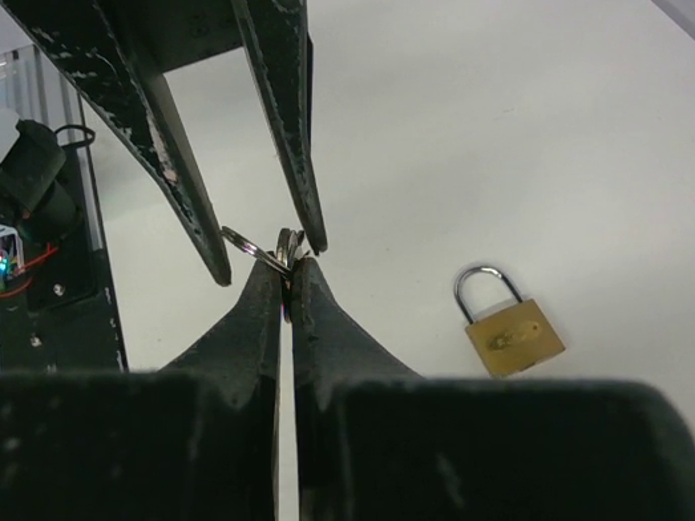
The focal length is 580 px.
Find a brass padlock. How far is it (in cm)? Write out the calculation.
Pixel: (514, 338)
Edges: (475, 266), (530, 366)
Size in pixels = sqrt((530 - 475)^2 + (366 - 266)^2) = 114 px
Real size ≈ 10.2 cm
Distance = focal length * real size / size in pixels = 580 * 10.2 / 114 = 51.9 cm
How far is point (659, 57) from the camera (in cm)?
64.9
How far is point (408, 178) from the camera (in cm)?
60.3
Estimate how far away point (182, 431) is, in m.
0.033
